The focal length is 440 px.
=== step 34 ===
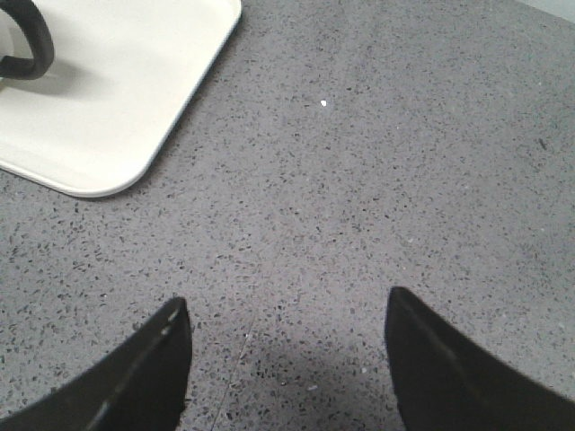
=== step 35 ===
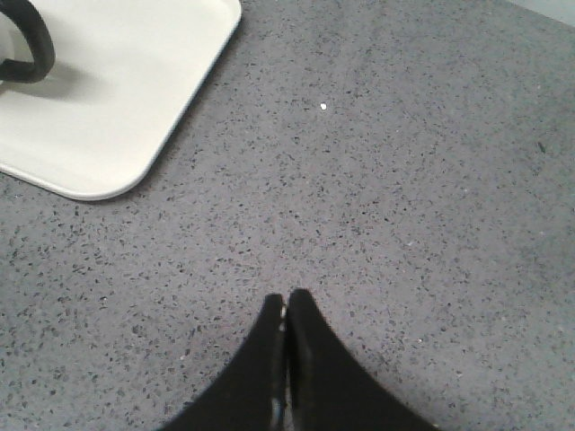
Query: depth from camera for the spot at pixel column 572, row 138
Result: 36.9 cm
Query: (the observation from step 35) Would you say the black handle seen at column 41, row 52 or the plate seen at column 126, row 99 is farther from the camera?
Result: the plate
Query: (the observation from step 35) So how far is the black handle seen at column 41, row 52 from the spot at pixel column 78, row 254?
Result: 11.8 cm
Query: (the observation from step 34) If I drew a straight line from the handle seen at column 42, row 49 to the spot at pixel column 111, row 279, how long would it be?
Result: 13.8 cm
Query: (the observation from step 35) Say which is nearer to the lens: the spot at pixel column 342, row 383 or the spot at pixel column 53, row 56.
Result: the spot at pixel column 342, row 383
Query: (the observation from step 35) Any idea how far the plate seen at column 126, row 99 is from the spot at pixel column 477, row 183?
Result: 25.5 cm
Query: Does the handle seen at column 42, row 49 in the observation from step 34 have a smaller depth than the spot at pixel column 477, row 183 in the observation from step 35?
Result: yes
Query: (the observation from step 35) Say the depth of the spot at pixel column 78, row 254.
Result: 24.4 cm
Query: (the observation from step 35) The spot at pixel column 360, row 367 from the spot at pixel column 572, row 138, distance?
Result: 37.7 cm
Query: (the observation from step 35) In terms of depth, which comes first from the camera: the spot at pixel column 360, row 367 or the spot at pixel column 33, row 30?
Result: the spot at pixel column 360, row 367
